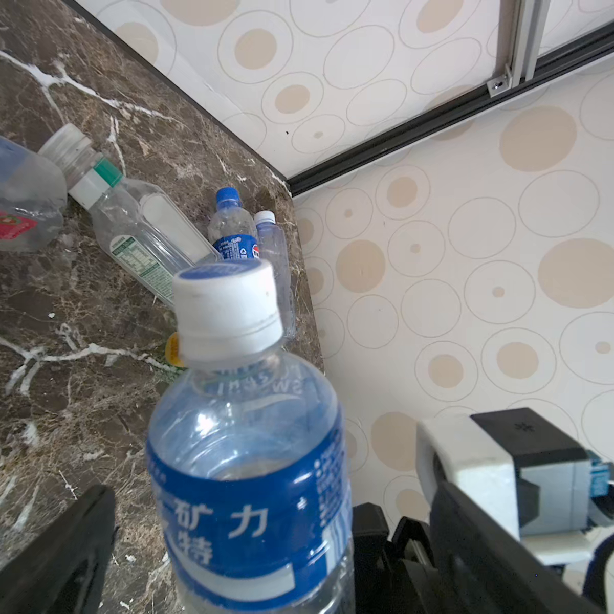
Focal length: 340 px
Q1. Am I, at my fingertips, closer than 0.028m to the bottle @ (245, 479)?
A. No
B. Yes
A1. B.

